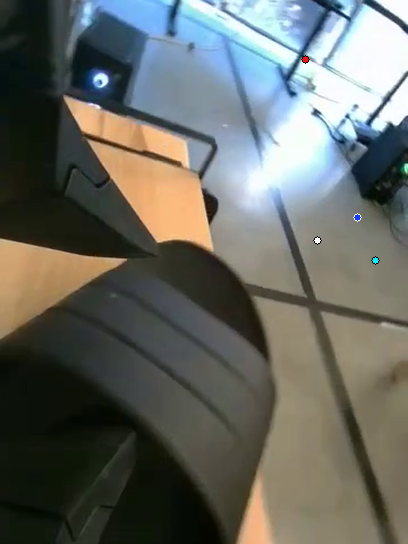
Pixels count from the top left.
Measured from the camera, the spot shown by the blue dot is 294 centimeters away.
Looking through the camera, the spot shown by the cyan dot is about 261 centimeters away.
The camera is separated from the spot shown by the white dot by 242 centimeters.
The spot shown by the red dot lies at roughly 393 centimeters from the camera.
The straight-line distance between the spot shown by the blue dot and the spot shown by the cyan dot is 48 centimeters.
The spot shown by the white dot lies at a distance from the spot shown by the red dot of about 248 centimeters.
